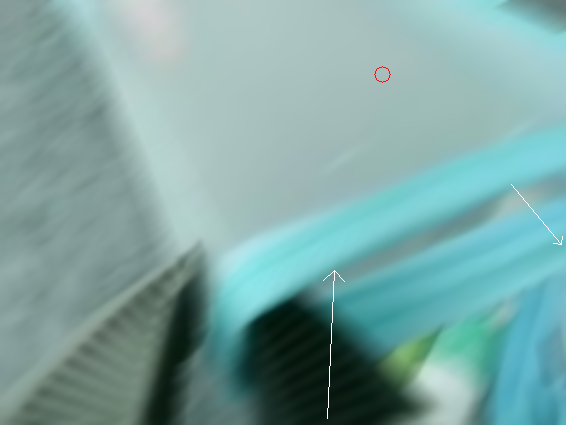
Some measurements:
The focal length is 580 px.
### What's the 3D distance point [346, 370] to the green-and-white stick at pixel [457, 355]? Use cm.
8.4

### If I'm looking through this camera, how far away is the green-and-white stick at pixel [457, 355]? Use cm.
16.6

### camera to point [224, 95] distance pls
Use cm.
17.9

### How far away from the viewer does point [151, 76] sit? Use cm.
18.6

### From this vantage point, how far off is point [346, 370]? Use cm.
9.2

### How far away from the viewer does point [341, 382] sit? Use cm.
8.9

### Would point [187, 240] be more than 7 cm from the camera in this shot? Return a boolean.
true

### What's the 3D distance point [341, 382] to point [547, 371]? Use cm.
10.4

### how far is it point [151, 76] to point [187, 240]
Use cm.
6.0

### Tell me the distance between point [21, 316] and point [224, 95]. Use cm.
9.3

